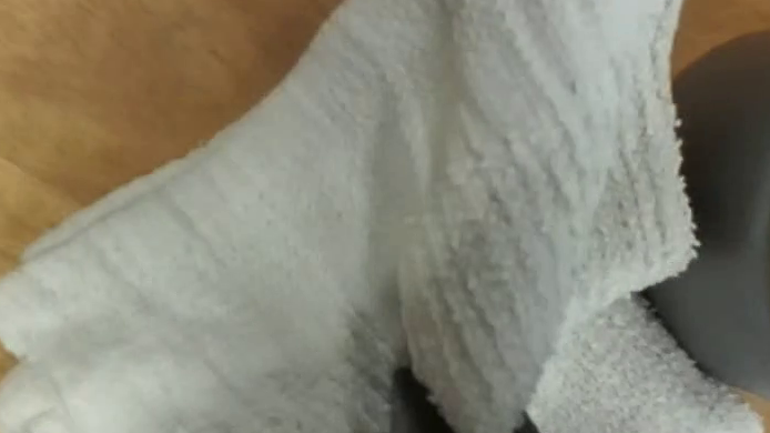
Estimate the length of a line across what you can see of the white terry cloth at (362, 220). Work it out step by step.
Real span ≈ 13.3 cm
Endpoints: (14, 271), (678, 175)
Apparent span = sqrt((678 - 14)^2 + (271 - 175)^2) = 671 px
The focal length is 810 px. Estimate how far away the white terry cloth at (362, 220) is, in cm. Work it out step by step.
Distance from the camera = focal length * real span / apparent span = 810 * 13.3 / 671 = 16.1 cm
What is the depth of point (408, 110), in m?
0.15
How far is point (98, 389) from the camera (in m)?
0.17
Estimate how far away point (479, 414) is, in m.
0.14
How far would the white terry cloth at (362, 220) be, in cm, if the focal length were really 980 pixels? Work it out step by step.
Distance from the camera = focal length * real span / apparent span = 980 * 13.3 / 671 = 19.4 cm
